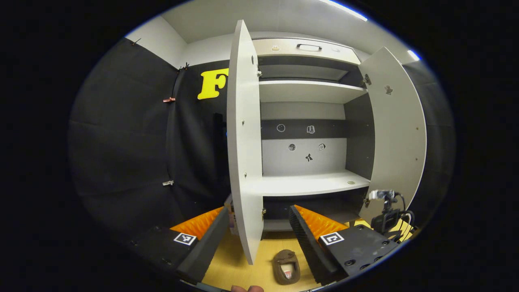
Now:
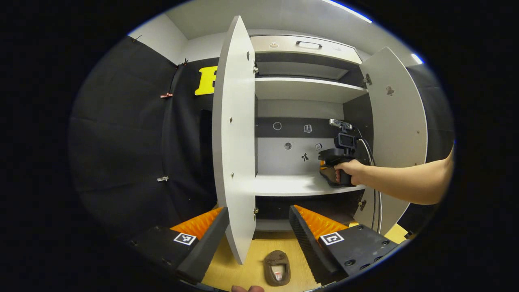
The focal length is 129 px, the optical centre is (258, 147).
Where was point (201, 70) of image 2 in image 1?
[203, 74]
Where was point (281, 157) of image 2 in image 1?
[285, 158]
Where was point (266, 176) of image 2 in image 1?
[271, 177]
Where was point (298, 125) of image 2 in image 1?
[301, 126]
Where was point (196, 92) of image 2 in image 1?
[199, 96]
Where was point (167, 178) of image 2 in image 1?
[172, 182]
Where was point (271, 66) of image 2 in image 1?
[273, 69]
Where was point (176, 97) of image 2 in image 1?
[178, 101]
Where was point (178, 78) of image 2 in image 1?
[180, 82]
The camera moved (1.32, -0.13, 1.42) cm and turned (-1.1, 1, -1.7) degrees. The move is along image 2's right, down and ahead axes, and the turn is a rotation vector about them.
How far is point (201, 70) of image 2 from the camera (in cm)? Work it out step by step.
In image 1: (203, 74)
Lens distortion: too large to triangulate
Depth ≈ 83.7 cm
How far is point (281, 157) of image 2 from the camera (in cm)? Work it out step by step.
In image 1: (285, 158)
Lens distortion: small
Corrected for the turn = (285, 158) rotated by (1.1, -1, 1.7) degrees = (282, 156)
Disparity in x = 282 - 281 = 1 px, too small to triangulate
Depth ≈ 68.6 cm
